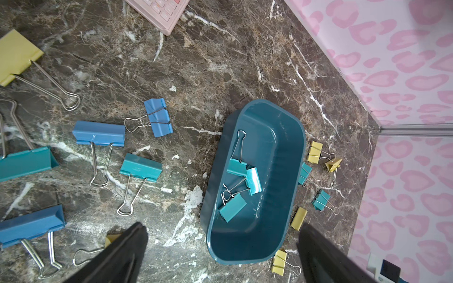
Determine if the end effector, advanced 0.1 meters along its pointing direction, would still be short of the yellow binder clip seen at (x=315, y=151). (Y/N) Y
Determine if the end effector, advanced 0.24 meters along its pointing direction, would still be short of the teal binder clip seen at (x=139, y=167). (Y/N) N
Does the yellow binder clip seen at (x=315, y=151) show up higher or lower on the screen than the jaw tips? The yellow binder clip seen at (x=315, y=151) is higher in the camera image.
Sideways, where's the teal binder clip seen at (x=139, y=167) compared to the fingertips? Best guess: 11.3 centimeters to the left.
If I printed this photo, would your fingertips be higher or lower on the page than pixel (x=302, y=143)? In the photo, the fingertips appear lower than pixel (x=302, y=143).
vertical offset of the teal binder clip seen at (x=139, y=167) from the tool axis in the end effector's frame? The up/down move of the end effector in its own frame that lines it up with the teal binder clip seen at (x=139, y=167) is 4.1 centimeters down.
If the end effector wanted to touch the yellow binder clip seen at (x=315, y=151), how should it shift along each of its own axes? Measured from the fingertips in gripper coordinates, the yellow binder clip seen at (x=315, y=151) lies 24.2 centimeters to the right, 11.8 centimeters down and 28.9 centimeters forward.
